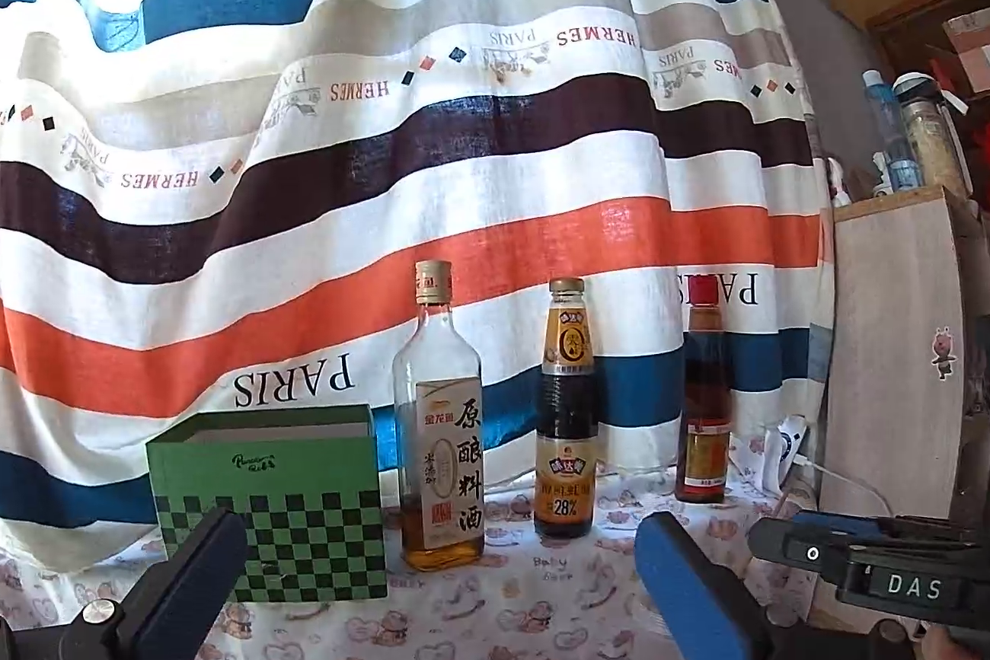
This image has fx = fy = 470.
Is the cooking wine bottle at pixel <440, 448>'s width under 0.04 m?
no
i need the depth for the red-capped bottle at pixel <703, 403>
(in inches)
17.9 in
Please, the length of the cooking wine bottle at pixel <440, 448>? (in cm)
25.7 cm
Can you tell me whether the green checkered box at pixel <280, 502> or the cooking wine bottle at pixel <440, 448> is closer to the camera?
the green checkered box
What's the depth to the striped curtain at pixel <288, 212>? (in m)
0.359 m
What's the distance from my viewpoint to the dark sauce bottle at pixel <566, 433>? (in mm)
411 mm
